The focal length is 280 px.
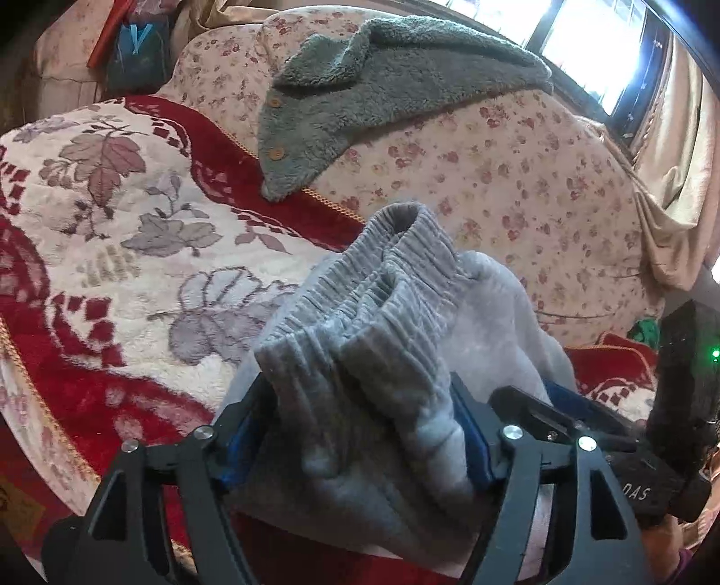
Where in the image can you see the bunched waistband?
(360,316)

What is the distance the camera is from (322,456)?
8.4 cm

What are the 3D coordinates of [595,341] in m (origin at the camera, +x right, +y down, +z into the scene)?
(0.605, 0.098, 0.511)

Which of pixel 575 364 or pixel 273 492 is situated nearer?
pixel 273 492

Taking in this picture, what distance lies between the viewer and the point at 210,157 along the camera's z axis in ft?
1.328

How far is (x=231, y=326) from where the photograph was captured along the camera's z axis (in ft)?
0.701

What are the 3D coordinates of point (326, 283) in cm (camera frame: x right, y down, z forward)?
(-1.4, -0.9, 11.8)

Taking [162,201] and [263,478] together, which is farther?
[162,201]

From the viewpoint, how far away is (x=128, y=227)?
256 mm

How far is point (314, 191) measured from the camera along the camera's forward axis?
0.462 metres

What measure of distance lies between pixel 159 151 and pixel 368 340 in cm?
46.7

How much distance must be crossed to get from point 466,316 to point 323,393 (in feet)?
0.277

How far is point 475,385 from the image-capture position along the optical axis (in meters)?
0.124

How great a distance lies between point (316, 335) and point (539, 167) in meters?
0.620

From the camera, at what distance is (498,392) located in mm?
124

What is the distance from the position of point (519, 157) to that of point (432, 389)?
22.85 inches

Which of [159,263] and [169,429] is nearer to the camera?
[169,429]

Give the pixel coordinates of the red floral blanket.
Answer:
(112, 269)

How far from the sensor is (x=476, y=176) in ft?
1.527
